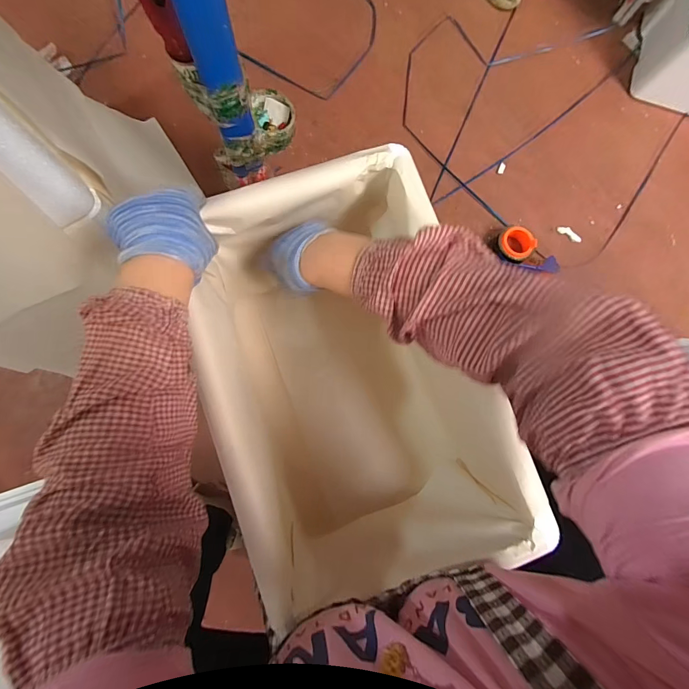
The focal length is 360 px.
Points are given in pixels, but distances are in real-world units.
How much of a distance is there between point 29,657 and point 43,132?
1.548ft

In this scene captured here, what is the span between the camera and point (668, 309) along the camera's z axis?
101.3cm

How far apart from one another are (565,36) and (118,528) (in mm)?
1582

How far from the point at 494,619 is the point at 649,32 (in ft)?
5.575

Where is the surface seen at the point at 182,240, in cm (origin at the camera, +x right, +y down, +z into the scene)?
(-14.8, -9.6, 32.9)

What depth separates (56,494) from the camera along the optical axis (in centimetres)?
24.5

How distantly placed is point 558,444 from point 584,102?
4.217ft

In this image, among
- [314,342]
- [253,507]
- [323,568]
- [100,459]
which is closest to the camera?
[100,459]

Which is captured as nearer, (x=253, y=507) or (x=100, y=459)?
(x=100, y=459)

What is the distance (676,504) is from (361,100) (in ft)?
3.562

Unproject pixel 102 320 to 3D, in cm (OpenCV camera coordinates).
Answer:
(-19.0, -1.9, 28.1)

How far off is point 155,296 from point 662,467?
35.8 centimetres

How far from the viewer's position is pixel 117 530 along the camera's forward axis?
24.6 centimetres

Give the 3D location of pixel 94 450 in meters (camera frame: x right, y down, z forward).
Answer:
(-0.180, 0.076, 0.258)

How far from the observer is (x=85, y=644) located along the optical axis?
7.91 inches

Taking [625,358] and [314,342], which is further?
[314,342]

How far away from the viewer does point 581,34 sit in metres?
1.090

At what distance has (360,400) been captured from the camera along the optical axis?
1.732ft

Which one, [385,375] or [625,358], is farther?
[385,375]

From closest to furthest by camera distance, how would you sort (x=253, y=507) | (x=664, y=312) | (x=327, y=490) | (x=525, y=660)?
(x=525, y=660), (x=253, y=507), (x=327, y=490), (x=664, y=312)

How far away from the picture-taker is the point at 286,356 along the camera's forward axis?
1.758 feet

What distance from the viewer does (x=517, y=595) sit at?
0.248 m

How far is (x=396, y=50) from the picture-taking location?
101.3cm
